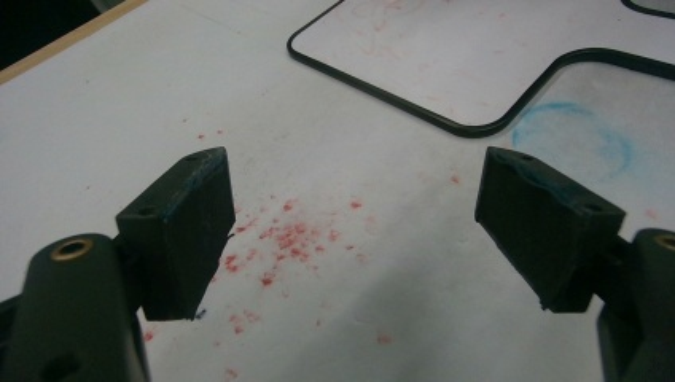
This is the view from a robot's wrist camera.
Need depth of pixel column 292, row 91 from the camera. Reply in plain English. Pixel column 292, row 91 lies at roughly 21.2 cm from the camera.
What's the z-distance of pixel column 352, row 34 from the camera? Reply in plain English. From the viewpoint of this photo, pixel column 352, row 34 is 22.9 cm away.
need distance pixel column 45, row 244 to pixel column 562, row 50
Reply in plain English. The distance from pixel column 45, row 244 to pixel column 562, row 50 is 29.2 cm.
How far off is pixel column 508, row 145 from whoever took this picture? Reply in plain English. In camera coordinates, pixel column 508, row 145 has a depth of 15.7 cm.
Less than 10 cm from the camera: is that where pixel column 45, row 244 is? Nope
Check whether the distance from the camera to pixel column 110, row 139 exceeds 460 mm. Nope
